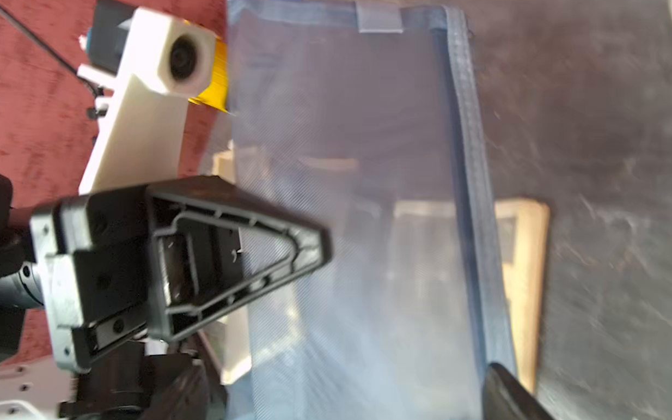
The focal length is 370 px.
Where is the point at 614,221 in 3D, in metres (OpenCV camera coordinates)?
(0.160, 0.005, 0.210)

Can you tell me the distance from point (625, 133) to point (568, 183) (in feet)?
0.130

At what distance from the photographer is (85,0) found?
0.528 metres

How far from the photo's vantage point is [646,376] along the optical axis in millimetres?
192

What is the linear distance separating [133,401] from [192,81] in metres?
0.368

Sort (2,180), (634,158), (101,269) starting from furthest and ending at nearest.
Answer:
(634,158)
(2,180)
(101,269)

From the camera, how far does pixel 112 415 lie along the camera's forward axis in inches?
15.39

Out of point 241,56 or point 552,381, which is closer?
point 241,56

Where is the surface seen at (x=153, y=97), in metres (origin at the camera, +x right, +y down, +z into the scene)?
(-0.085, -0.050, 0.168)

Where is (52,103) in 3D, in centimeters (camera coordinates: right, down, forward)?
(-43.3, -15.3, 55.0)

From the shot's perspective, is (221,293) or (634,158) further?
(634,158)

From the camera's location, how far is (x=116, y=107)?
0.159 metres

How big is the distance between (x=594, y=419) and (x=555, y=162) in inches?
5.44

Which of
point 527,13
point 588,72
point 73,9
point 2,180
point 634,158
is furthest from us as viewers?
point 73,9

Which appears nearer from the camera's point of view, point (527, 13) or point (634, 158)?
point (634, 158)

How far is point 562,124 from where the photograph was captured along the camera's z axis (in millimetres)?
237

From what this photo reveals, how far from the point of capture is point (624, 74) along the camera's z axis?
0.217 metres

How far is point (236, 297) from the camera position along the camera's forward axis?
164mm

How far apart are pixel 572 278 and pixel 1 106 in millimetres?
712

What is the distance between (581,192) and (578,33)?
10.3 cm

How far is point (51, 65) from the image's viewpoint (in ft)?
1.748

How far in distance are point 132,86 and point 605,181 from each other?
25.9 centimetres

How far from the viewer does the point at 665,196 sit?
0.195 meters
